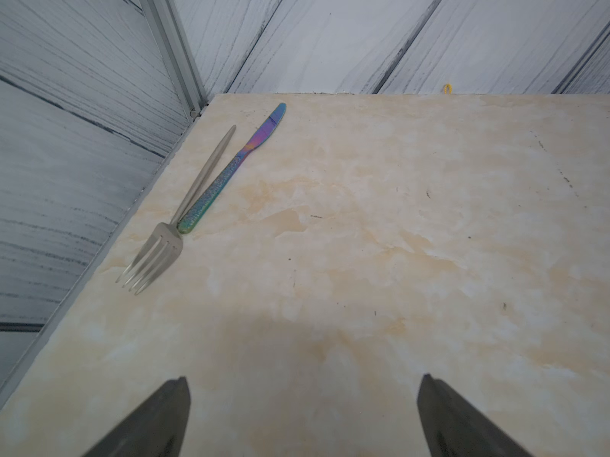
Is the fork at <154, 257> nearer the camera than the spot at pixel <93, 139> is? Yes
